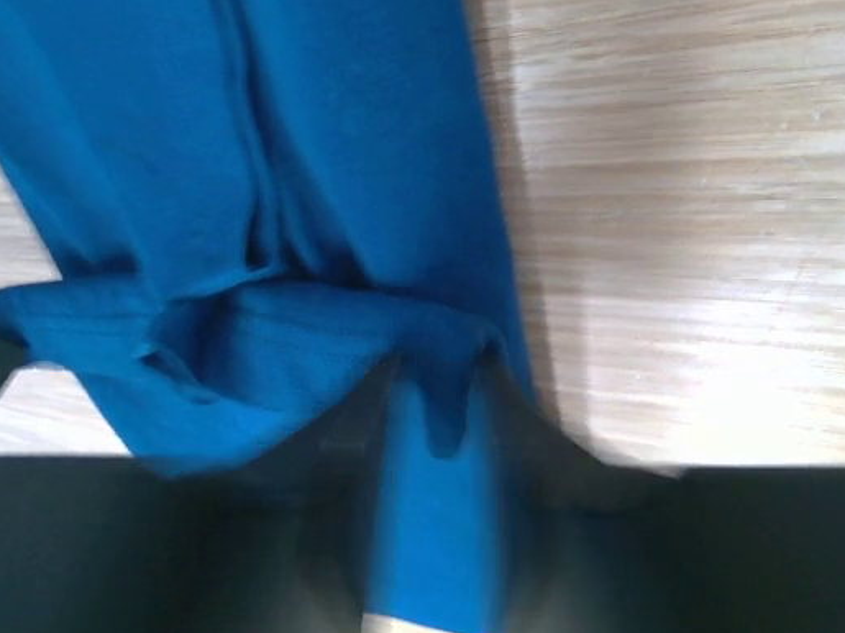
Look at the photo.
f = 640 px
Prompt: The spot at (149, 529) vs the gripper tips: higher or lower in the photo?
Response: lower

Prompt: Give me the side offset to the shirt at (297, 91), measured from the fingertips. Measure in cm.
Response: left by 3.0 cm

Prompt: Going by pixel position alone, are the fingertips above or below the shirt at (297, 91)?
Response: below

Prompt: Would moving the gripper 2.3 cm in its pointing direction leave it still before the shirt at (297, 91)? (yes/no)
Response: yes

